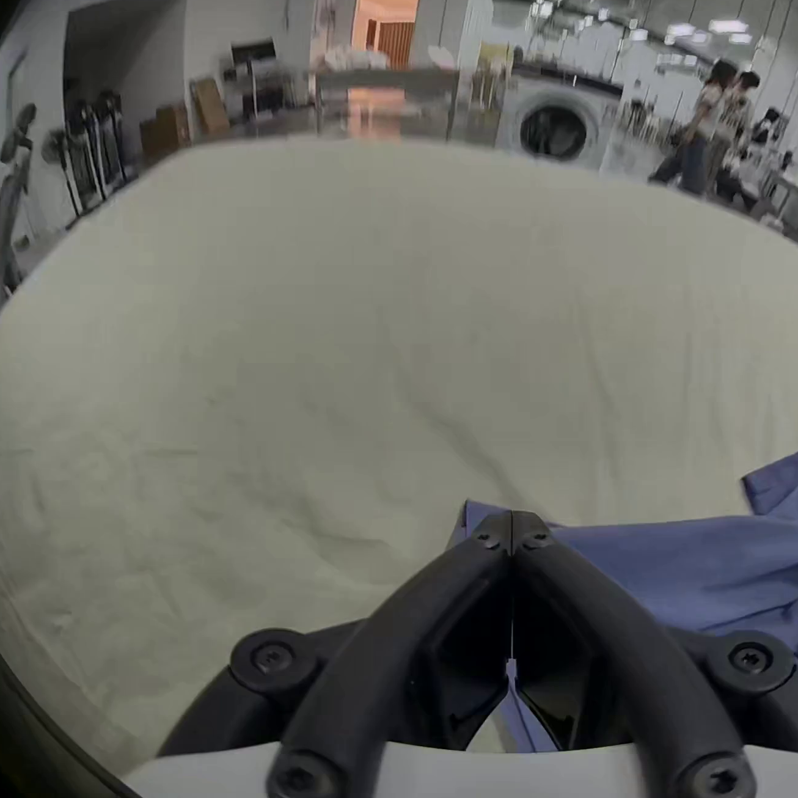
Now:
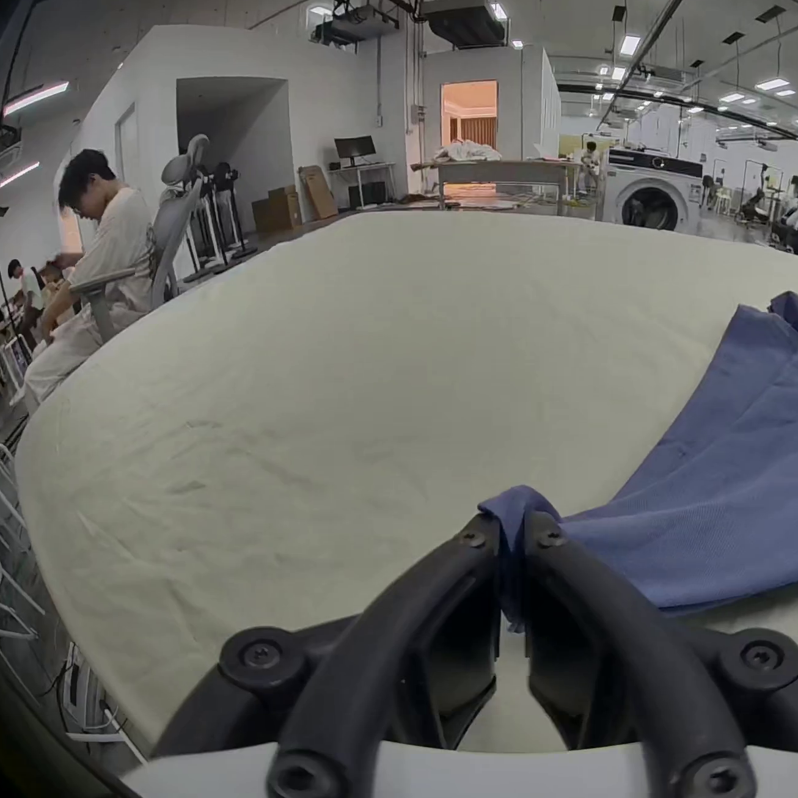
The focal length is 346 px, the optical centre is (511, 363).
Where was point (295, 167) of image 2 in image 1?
[186, 82]
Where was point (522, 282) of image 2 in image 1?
[235, 288]
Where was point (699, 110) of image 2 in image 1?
[643, 37]
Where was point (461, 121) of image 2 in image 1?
[381, 25]
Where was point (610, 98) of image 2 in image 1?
[548, 12]
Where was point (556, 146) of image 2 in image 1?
[477, 54]
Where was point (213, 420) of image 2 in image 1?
out of view
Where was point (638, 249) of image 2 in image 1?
[473, 193]
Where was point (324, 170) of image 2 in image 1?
[218, 79]
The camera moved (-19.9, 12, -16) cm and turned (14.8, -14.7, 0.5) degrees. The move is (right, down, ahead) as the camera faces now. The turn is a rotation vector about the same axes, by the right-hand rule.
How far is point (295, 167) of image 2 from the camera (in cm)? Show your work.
Same point in image 1: (186, 82)
Lens distortion: too large to triangulate
Depth by eye ≈ 393.4 cm
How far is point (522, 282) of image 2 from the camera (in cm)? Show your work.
Same point in image 1: (235, 288)
Lens distortion: too large to triangulate
Depth by eye ≈ 47.8 cm
